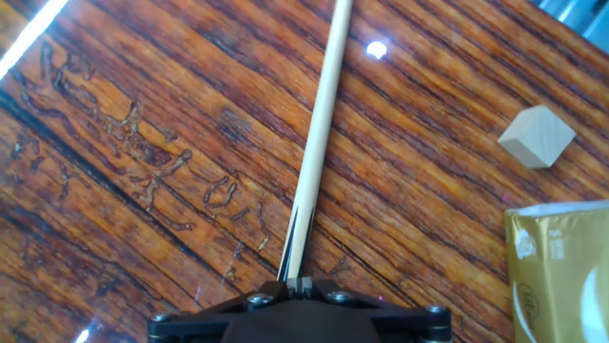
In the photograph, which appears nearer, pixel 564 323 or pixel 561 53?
pixel 564 323

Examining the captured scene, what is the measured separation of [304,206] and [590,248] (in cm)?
18.3

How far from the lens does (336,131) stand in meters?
0.319

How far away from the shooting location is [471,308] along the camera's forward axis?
31.7 cm

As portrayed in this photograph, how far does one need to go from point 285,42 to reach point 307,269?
0.553ft

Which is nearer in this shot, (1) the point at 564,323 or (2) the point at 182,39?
(1) the point at 564,323

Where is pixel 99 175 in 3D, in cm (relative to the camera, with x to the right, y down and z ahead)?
(-15.1, 0.6, 31.3)

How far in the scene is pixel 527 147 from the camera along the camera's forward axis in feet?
0.957

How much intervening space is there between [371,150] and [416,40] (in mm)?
89

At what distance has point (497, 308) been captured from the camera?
1.042ft

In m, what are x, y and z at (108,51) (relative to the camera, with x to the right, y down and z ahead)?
(-0.146, -0.084, 0.316)

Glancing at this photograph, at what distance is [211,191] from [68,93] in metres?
0.125

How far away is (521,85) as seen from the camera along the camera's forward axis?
12.75 inches

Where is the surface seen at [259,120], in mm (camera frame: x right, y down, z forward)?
(-36, -35, 318)

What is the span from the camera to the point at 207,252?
314 millimetres

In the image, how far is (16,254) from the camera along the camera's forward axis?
12.21 inches

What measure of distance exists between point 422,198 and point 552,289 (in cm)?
9.9

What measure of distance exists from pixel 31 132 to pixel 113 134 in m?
0.059

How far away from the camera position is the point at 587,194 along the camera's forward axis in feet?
1.058

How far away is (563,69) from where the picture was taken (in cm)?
32.6
